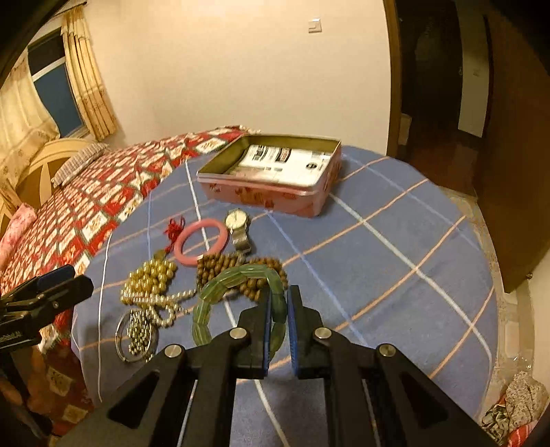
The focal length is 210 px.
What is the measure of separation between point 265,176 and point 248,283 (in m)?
0.209

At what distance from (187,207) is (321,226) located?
8.65 inches

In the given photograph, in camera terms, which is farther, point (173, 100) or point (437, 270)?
point (173, 100)

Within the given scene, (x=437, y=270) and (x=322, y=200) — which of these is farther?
(x=322, y=200)

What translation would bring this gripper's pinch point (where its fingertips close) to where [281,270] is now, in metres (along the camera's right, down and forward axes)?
(0.003, -0.003, 0.081)

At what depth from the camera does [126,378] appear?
0.461ft

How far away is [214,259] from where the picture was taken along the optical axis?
0.217m

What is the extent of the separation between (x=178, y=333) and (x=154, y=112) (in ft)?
7.832

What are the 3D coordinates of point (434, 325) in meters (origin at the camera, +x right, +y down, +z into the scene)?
(0.140, 0.078, 0.137)

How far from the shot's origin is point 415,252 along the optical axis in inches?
7.65

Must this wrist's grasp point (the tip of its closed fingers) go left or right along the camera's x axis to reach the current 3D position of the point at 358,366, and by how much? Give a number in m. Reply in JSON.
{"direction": "right", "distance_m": 0.024}

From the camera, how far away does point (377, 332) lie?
0.497ft

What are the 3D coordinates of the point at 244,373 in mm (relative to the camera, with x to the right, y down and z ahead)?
(-11, 47, 62)

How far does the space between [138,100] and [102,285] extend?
2.456m

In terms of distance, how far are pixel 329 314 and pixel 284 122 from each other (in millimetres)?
1483

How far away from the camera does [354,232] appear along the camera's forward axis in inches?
9.27

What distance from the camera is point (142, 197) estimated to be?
1.306ft

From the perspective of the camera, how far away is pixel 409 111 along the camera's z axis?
5.429ft

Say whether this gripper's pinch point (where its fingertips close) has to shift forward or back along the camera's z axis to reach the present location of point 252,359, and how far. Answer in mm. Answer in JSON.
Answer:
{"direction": "back", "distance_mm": 65}

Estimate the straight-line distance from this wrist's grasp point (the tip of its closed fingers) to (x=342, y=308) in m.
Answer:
0.079

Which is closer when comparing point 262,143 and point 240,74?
point 262,143

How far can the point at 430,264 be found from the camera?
0.179m

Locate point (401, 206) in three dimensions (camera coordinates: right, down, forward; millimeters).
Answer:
(166, -41, 245)

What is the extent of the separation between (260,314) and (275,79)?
4.940ft

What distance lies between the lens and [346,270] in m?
0.203

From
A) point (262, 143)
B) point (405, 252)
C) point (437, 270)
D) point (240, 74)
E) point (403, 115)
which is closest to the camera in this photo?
point (437, 270)

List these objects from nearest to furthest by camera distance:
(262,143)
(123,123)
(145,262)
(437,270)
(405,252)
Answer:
(437,270) → (405,252) → (145,262) → (262,143) → (123,123)
